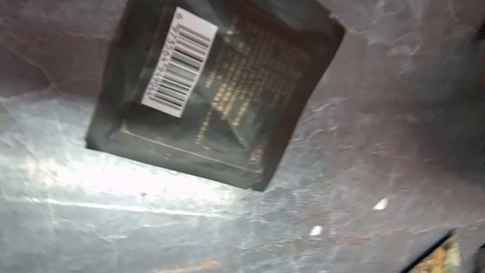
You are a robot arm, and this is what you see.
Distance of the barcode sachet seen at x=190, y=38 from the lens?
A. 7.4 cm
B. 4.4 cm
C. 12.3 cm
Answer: C
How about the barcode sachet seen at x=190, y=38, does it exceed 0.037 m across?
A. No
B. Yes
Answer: A
